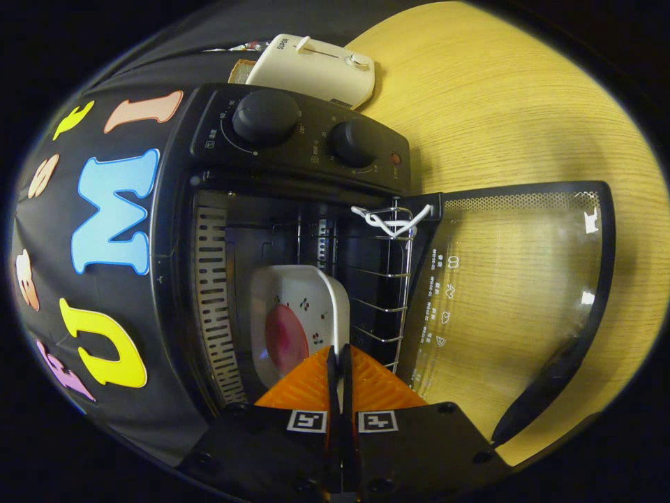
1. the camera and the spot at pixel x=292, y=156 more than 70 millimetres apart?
Yes
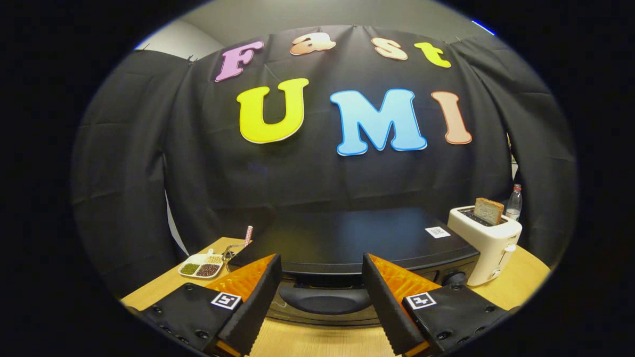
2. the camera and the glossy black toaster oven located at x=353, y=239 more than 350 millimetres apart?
No
